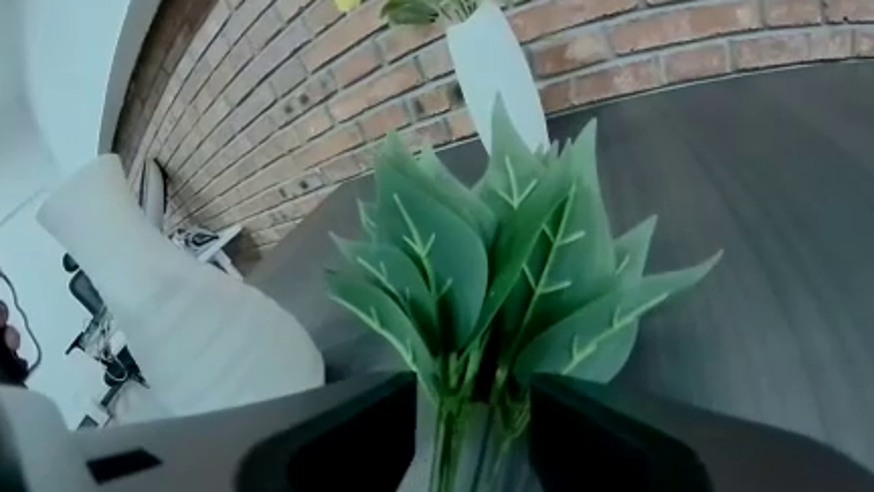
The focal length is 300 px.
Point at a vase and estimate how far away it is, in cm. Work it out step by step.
Location: (498, 82)
Edges: (461, 93), (531, 71)
Apparent size = sqrt((531 - 461)^2 + (93 - 71)^2) = 73 px
True size: about 7.5 cm
Distance = focal length * true size / apparent size = 300 * 7.5 / 73 = 30.8 cm
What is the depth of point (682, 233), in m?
0.19
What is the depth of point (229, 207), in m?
0.95
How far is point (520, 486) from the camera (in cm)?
11.5
